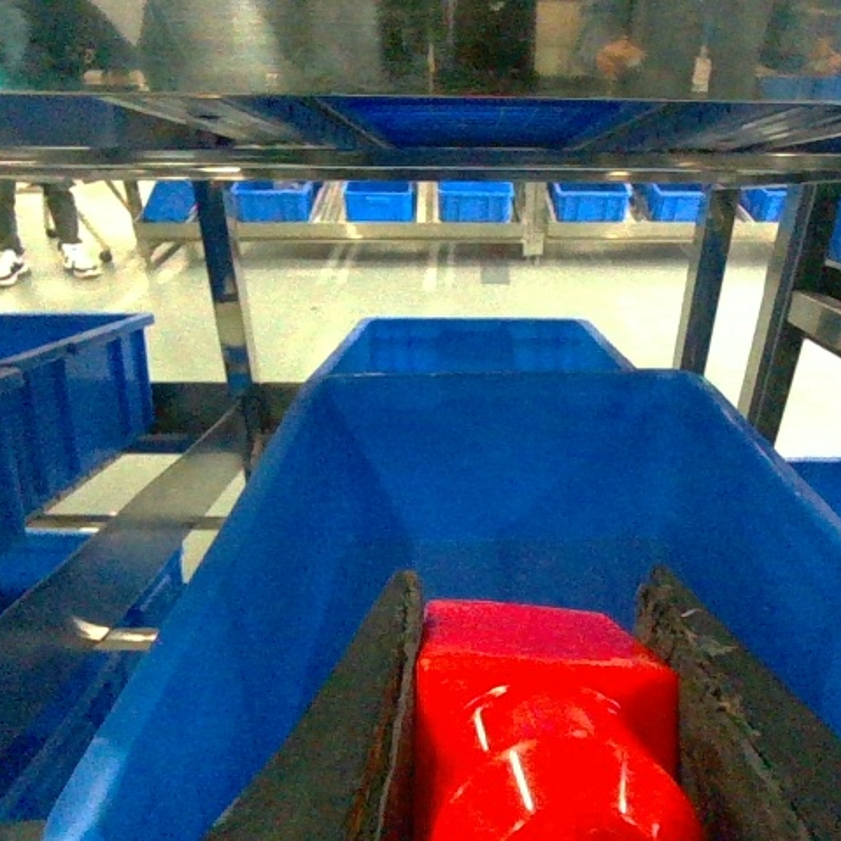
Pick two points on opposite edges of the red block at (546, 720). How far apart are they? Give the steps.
Real span ≈ 3.0 cm
Endpoints: (417, 720), (675, 720)
Span in the image = 675 - 417 = 258 px
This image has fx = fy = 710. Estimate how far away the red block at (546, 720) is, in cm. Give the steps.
Distance = focal length · real span / span in the image = 710 · 3.0 / 258 = 8.3 cm
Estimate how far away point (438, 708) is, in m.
0.077
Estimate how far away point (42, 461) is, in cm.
74.2
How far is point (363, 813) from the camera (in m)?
0.061
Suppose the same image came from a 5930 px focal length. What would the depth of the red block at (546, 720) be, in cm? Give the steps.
Distance = focal length · real span / span in the image = 5930 · 3.0 / 258 = 69.0 cm
